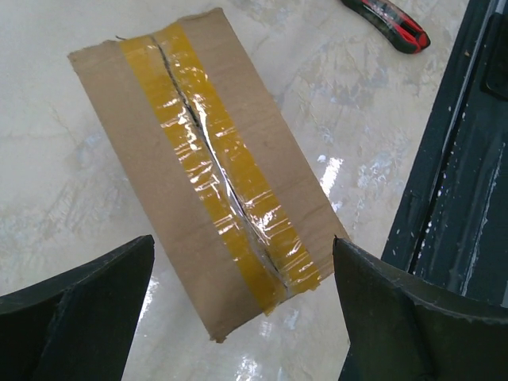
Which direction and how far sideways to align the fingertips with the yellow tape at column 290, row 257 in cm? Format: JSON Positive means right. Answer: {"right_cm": 2.8}
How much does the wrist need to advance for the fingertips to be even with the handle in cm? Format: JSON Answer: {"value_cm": 32.7}
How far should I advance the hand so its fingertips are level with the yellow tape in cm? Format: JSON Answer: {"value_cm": 2.1}
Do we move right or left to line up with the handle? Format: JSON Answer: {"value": "right"}
